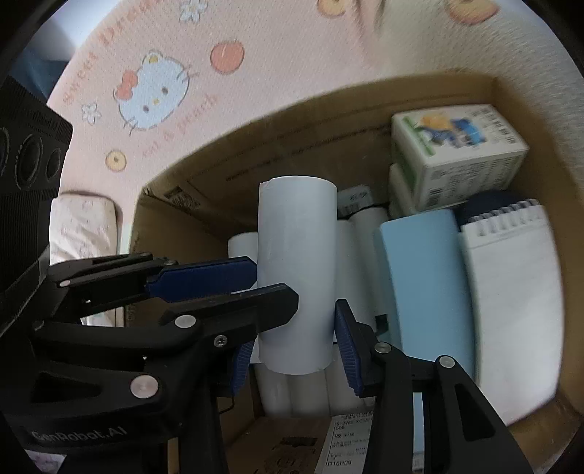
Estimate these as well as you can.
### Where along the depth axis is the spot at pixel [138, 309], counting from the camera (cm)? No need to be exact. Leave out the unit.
13

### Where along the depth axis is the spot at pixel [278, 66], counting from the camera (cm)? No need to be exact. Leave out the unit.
28

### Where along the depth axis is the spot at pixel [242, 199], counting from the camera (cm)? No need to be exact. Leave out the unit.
18

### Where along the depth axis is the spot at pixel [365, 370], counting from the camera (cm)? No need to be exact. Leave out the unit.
7

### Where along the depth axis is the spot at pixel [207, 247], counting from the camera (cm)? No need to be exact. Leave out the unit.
22

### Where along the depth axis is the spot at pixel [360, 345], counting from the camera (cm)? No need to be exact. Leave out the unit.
8

